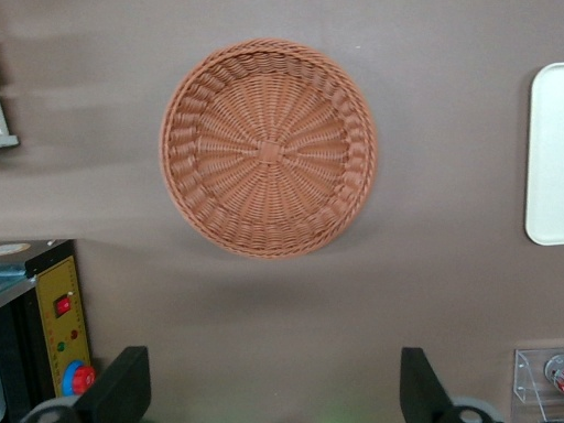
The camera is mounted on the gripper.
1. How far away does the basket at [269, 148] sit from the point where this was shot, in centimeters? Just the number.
61.8
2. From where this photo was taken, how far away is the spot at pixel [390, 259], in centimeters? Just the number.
65.3
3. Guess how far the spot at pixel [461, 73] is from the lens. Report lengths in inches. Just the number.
23.3
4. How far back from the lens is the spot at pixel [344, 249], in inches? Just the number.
25.8
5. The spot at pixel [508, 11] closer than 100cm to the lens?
yes
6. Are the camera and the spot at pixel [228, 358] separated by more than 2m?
no
